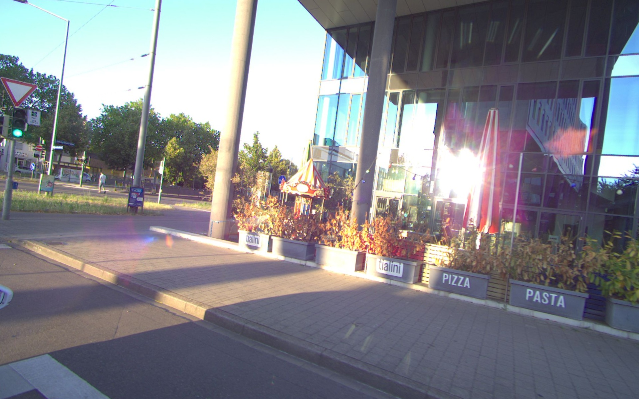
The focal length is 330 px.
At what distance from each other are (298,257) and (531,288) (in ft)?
14.8

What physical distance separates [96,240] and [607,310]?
394 inches

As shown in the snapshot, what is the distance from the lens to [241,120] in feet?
33.1

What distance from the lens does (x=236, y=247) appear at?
8.57 metres

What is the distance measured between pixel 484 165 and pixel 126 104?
7727 cm

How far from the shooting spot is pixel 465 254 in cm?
600

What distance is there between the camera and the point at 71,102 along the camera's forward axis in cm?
4858

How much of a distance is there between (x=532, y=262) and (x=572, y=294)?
2.18 ft

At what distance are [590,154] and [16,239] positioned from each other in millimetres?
17163

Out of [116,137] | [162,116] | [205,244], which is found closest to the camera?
[205,244]

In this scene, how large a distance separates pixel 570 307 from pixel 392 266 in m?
2.81

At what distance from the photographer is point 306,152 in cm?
1389

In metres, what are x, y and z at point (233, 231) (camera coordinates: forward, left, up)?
(12.90, 3.43, -0.87)

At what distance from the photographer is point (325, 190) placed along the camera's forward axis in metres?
10.0

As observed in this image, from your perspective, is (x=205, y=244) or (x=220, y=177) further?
(x=220, y=177)

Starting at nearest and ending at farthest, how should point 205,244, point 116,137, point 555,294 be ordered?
point 555,294 < point 205,244 < point 116,137

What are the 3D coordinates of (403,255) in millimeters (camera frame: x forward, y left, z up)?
(6601, -1651, -908)

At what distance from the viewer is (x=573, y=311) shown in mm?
5002

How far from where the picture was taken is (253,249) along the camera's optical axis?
832 cm

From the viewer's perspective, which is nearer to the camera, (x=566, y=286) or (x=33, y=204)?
(x=566, y=286)

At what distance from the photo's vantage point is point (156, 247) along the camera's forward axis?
7558mm

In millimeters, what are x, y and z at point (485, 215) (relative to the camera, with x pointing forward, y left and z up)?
(8927, -4479, -195)

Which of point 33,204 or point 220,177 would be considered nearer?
point 220,177
